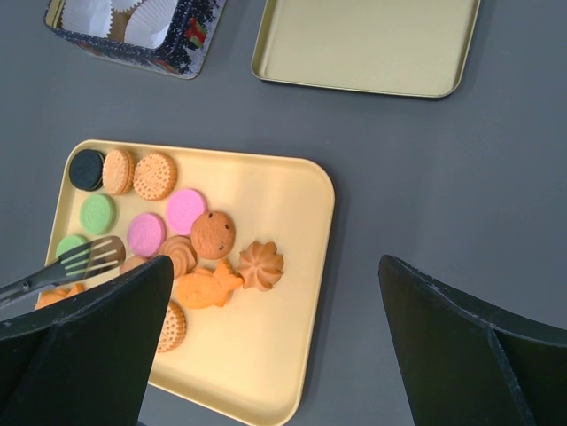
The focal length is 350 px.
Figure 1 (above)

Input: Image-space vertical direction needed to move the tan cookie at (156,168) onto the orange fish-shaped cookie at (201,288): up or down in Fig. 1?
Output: Down
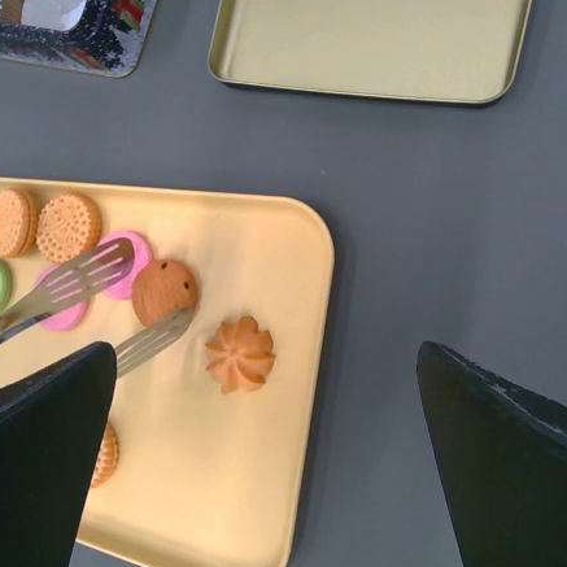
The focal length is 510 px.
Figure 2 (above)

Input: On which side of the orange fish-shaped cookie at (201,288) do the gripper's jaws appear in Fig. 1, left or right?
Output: Right
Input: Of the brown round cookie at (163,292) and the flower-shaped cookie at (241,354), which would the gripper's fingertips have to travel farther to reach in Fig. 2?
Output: The brown round cookie
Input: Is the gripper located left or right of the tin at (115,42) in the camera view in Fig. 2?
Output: Right
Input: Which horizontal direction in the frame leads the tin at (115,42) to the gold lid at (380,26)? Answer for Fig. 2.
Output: Right
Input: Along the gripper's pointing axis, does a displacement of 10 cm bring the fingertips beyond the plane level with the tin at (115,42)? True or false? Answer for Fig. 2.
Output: False
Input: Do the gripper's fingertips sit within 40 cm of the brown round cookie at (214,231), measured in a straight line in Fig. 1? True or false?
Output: True
